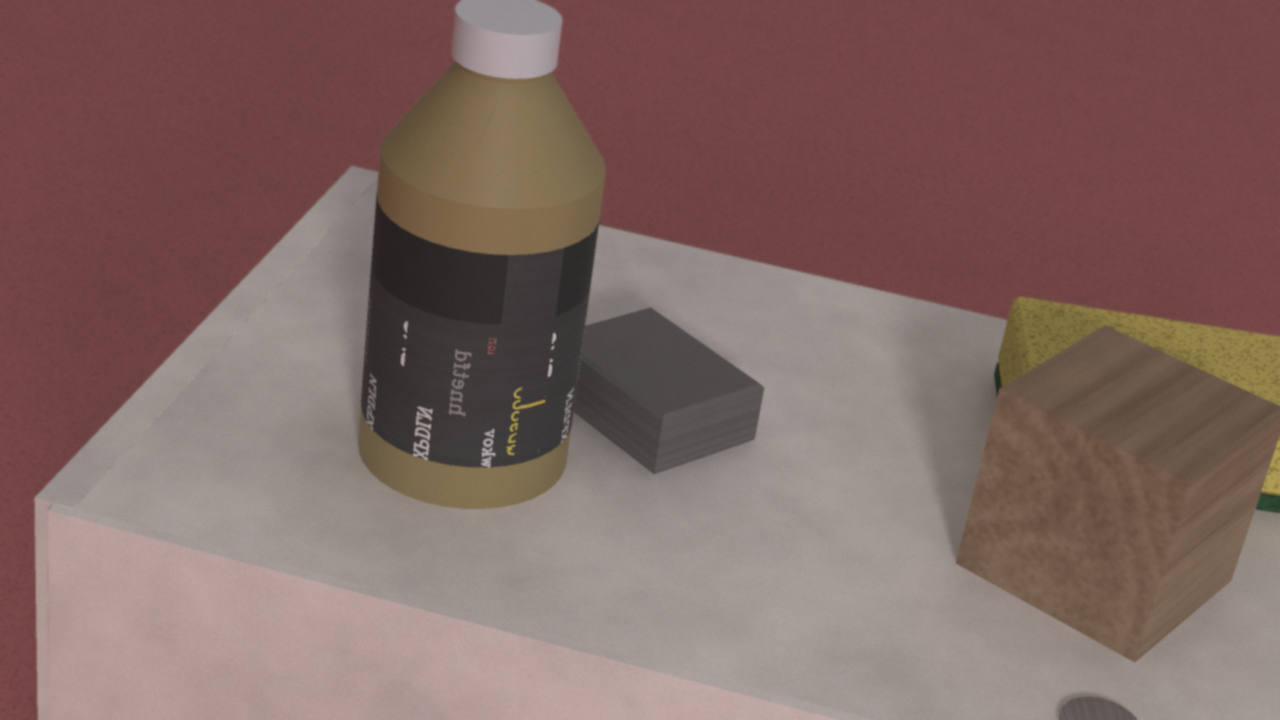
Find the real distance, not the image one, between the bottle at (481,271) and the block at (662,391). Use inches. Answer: My estimate is 3.7 inches.
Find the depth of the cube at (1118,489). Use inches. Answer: 23.5 inches.
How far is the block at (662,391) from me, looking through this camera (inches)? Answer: Depth: 26.2 inches.
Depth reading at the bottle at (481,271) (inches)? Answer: Looks like 23.4 inches.
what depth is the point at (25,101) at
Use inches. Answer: The camera is 76.6 inches from the point at (25,101).
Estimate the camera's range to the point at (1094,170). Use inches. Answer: It's roughly 84.0 inches from the lens.
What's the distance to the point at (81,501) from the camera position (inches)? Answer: Depth: 24.1 inches.
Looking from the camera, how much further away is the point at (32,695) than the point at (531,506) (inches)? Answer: Approximately 23.8 inches.
